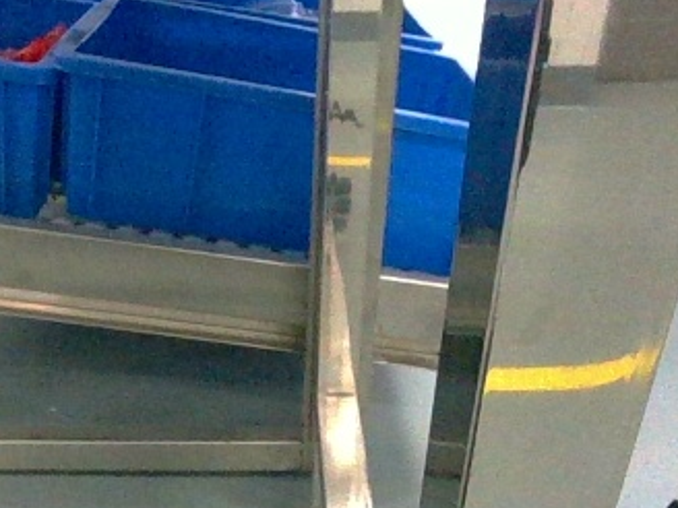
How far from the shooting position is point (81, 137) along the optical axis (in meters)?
0.81

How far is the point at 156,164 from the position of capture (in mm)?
837

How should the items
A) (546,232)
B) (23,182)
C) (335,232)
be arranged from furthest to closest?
(23,182), (335,232), (546,232)

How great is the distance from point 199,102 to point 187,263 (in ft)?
0.53

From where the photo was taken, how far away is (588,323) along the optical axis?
0.18 m

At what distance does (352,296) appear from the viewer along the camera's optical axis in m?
0.73

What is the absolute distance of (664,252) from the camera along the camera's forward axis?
0.581 feet

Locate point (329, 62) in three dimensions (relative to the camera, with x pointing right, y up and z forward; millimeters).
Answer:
(-9, 146, 659)

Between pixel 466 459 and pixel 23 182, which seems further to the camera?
pixel 23 182

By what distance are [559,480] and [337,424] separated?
542 mm

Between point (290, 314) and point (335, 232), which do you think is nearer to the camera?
point (335, 232)

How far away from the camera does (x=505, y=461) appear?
7.80 inches

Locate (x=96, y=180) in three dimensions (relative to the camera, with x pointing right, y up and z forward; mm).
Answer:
(-250, 75, 837)

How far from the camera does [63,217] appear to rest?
85.4 centimetres

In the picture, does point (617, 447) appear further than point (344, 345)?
No

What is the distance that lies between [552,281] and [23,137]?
72.8cm

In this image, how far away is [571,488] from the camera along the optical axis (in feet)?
0.66

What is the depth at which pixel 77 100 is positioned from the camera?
31.19 inches

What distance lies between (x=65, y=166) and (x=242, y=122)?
18.8cm

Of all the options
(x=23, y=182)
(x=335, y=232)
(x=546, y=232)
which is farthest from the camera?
(x=23, y=182)

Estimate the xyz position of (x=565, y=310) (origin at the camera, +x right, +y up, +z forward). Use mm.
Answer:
(48, -13, 182)

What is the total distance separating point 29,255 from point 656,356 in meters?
0.73

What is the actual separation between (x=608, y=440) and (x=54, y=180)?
776mm
